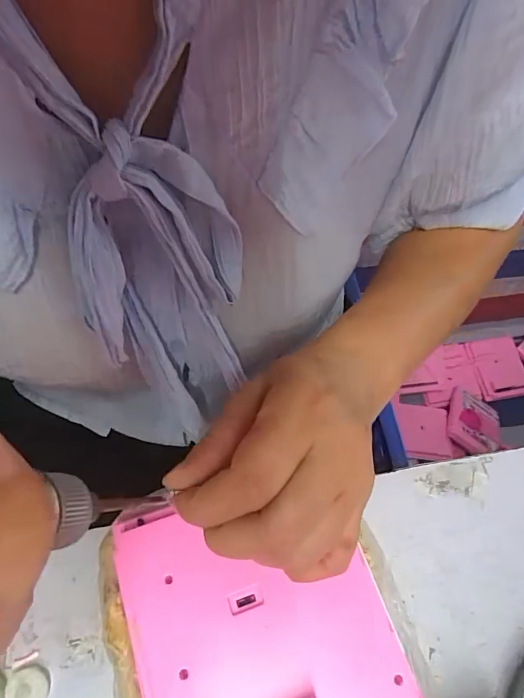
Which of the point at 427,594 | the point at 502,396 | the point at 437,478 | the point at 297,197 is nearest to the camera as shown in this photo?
the point at 297,197

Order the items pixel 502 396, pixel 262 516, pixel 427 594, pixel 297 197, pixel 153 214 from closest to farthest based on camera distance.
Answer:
pixel 262 516, pixel 153 214, pixel 297 197, pixel 427 594, pixel 502 396

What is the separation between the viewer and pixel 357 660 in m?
0.198

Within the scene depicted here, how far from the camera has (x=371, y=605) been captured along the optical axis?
213 millimetres

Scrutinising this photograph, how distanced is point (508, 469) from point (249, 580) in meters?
0.211

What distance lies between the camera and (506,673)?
0.773 feet

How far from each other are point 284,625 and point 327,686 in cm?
3.4

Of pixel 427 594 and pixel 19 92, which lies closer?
pixel 19 92

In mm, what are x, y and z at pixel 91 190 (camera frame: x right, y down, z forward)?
(-68, -62, 197)

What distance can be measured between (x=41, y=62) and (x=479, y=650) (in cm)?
36.1

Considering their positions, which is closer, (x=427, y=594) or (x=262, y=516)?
(x=262, y=516)

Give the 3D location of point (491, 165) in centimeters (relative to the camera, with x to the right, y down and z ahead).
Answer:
(13.5, -10.4, 27.2)

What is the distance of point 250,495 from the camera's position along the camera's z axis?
6.25 inches

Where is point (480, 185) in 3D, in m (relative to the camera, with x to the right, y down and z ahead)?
(0.133, -0.096, 0.278)

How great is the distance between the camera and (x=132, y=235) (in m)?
0.233

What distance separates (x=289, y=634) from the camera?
8.08 inches

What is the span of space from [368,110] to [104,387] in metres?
0.204

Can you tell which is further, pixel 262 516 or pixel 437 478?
pixel 437 478

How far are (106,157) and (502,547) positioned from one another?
1.047 feet

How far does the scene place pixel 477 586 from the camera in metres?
0.265

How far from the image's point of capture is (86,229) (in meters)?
0.201

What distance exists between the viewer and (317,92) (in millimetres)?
211

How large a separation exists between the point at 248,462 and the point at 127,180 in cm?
12.4
